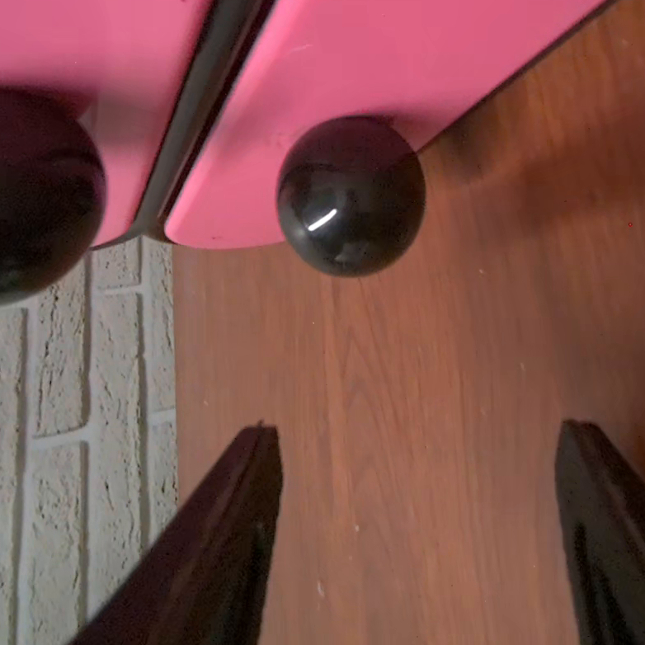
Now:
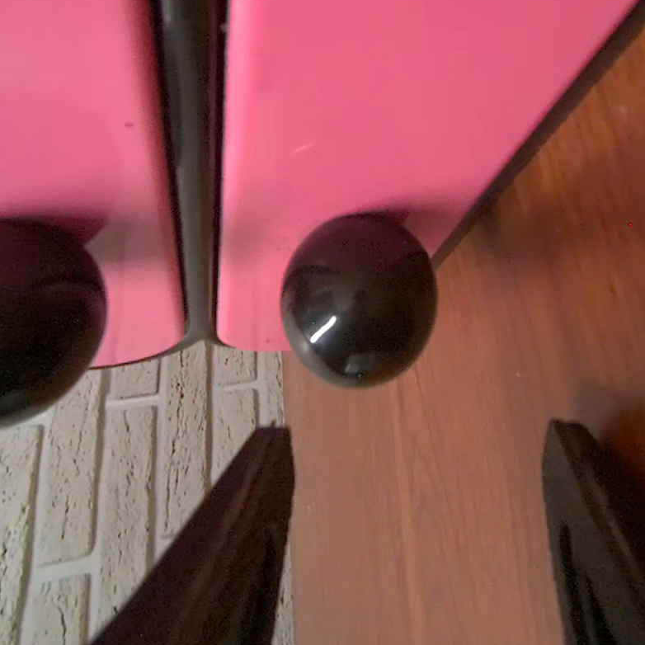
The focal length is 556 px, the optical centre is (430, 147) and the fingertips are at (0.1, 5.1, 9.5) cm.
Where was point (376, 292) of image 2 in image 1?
[376, 191]
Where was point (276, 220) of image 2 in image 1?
[278, 116]
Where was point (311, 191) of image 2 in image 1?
[317, 90]
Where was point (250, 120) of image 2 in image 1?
[302, 12]
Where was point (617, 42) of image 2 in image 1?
out of view
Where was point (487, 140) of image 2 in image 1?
[496, 55]
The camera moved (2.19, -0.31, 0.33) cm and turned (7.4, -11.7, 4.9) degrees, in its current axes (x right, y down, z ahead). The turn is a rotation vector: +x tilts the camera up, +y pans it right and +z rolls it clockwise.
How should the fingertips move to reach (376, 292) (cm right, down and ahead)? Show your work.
Match in image 1: (376, 191)
Lens distortion: small
Without the rotation = (376, 191) rotated by (-7.4, 11.7, -4.9) degrees = (497, 264)
Shift in x = 497 - 376 = 121 px
Pixels from centre = 497 - 430 = 67 px
Depth = (focal length · move right - pixels from centre · move ahead) / shift = (556 · 2.19 - 67 · 0.33) / 121 = (1217.64 - 22.11) / 121 = 1195.53 / 121 = 9.9 cm
Right of the camera ≈ -1.0 cm
Down from the camera ≈ 2.4 cm
Offset = (right, down, depth) - fingertips = (-1.0, 2.4, 9.9) - (0.1, 5.1, 9.5) = (-1.1, -2.7, 0.4) cm
Would closing now pinch that exact spot? no
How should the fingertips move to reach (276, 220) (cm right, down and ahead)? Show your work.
Match in image 1: (278, 116)
Lens distortion: small
Without the rotation = (278, 116) rotated by (-7.4, 11.7, -4.9) degrees = (396, 196)
Shift in x = 396 - 276 = 120 px
Pixels from centre = 396 - 430 = -34 px
Depth = (focal length · move right - pixels from centre · move ahead) / shift = (556 · 2.19 - (-34) · 0.33) / 120 = (1217.64 - (-11.22)) / 120 = 1228.86 / 120 = 10.2 cm
Right of the camera = (x - centre x) · depth / focal length = (276 - 430) · 10.2 / 556 = -2.8 cm
Down from the camera = (y - centre y) · depth / focal length = (220 - 147) · 10.2 / 556 = 1.3 cm
Offset = (right, down, depth) - fingertips = (-2.8, 1.3, 10.2) - (0.1, 5.1, 9.5) = (-2.9, -3.8, 0.7) cm
Would closing now pinch that exact spot? no
